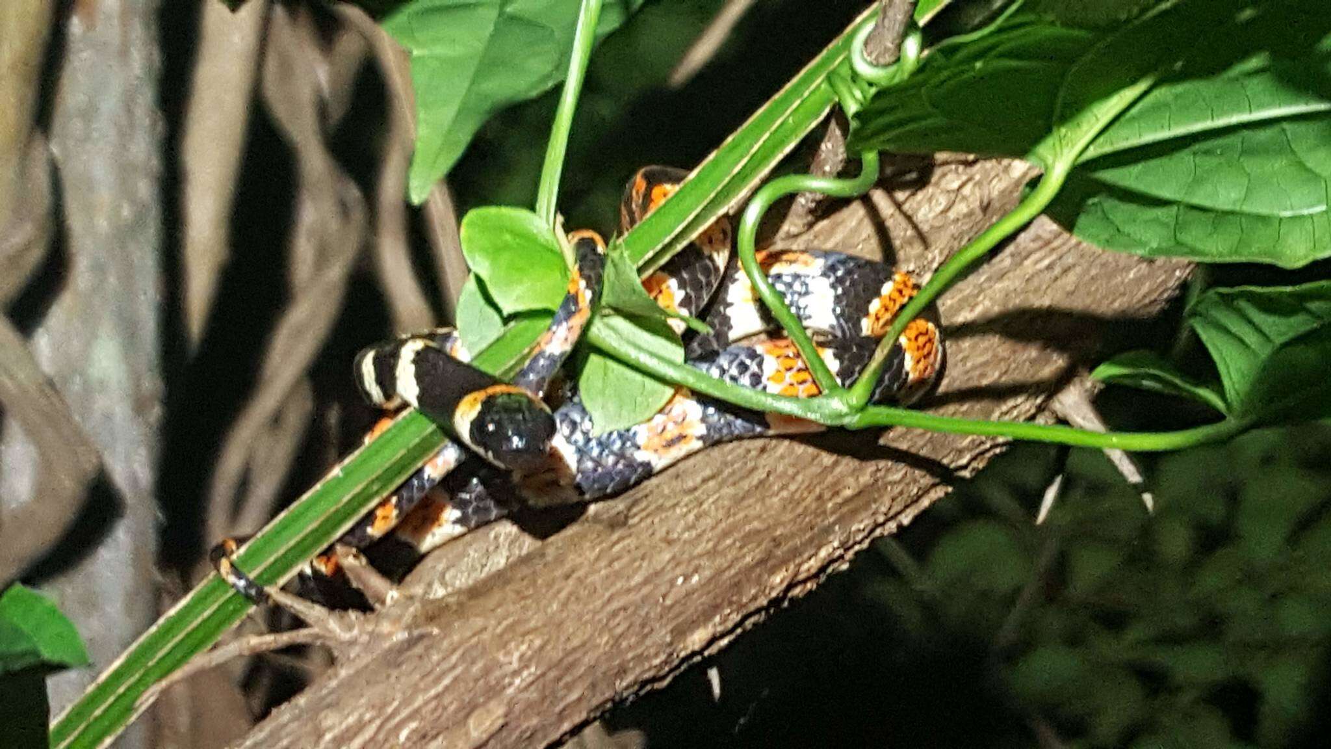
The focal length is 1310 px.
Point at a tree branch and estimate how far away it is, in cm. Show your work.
Location: (726, 508)
Edges: (246, 741), (1158, 261)
Size in the image = √((1158 − 246)² + (741 − 261)²) = 1031 px
Real size ≈ 26.0 cm
Distance from the camera = focal length × real size / size in the image = 1310 × 26.0 / 1031 = 33.0 cm
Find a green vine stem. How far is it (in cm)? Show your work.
Location: (895, 417)
Edges: (591, 342), (1246, 428)
Size in the image = √((1246 − 591)² + (428 − 342)²) = 661 px
Real size ≈ 12.9 cm
Distance from the camera = focal length × real size / size in the image = 1310 × 12.9 / 661 = 25.6 cm
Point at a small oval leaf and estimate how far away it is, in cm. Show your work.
Location: (624, 381)
Edges: (596, 433), (656, 320)
Size in the image = √((656 − 596)² + (433 − 320)²) = 128 px
Real size ≈ 2.8 cm
Distance from the camera = focal length × real size / size in the image = 1310 × 2.8 / 128 = 28.7 cm
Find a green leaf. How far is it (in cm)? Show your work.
Location: (1157, 378)
Edges: (1101, 364), (1224, 398)
Size in the image = √((1224 − 1101)² + (398 − 364)²) = 128 px
Real size ≈ 2.7 cm
Distance from the camera = focal length × real size / size in the image = 1310 × 2.7 / 128 = 27.6 cm
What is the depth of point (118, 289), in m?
0.413
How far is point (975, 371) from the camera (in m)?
0.345
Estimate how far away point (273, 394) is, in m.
0.455
